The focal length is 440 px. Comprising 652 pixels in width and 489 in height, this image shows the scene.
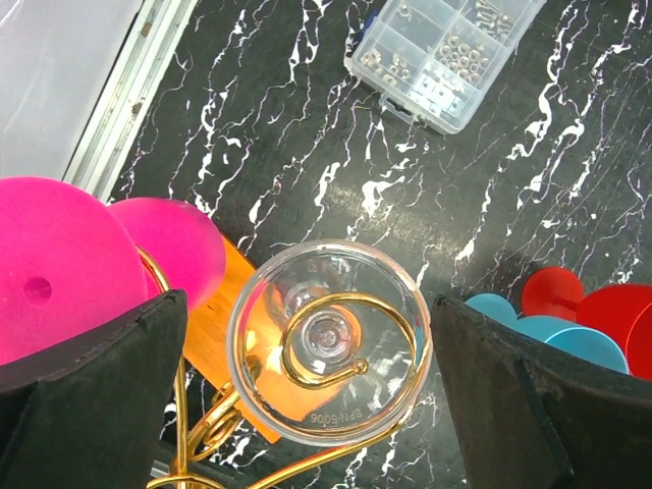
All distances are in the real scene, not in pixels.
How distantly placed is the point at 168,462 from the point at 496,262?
439 millimetres

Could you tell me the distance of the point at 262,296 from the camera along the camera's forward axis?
147 millimetres

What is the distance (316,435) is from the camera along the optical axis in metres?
0.14

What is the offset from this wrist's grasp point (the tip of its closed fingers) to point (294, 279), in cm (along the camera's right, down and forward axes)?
(-0.4, -0.7, 0.0)

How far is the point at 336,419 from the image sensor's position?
0.15m

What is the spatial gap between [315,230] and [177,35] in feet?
0.83

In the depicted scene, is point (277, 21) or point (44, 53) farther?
point (277, 21)

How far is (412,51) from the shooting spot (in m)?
0.44

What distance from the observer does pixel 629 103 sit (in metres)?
0.51

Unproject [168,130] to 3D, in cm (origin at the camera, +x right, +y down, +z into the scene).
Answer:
(-16.8, -12.1, 46.7)

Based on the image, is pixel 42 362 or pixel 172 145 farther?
pixel 172 145

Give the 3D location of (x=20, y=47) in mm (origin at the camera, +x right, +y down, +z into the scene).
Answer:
(-247, -160, 347)

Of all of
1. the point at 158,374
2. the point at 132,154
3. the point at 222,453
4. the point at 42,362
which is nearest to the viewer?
the point at 42,362

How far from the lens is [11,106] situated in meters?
0.37

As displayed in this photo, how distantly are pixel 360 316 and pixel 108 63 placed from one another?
18.47 inches

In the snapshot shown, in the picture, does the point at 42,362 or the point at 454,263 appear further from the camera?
the point at 454,263

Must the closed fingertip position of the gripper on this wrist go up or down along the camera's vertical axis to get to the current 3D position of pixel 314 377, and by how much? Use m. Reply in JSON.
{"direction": "down", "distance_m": 0.027}

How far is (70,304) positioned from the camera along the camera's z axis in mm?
144

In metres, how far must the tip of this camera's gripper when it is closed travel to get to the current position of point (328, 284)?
0.009

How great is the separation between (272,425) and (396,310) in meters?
0.06

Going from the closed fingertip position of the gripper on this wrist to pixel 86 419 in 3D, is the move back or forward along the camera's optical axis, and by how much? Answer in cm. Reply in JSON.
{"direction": "back", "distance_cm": 6.7}

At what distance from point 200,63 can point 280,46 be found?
0.09 metres

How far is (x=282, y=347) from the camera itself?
151 mm

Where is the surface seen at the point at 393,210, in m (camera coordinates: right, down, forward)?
(0.075, -0.038, 0.493)

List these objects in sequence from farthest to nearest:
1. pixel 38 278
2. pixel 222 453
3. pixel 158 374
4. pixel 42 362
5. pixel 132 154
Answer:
1. pixel 222 453
2. pixel 132 154
3. pixel 38 278
4. pixel 158 374
5. pixel 42 362

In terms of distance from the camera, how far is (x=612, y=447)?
0.197 ft

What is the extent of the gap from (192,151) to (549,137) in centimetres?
39.8
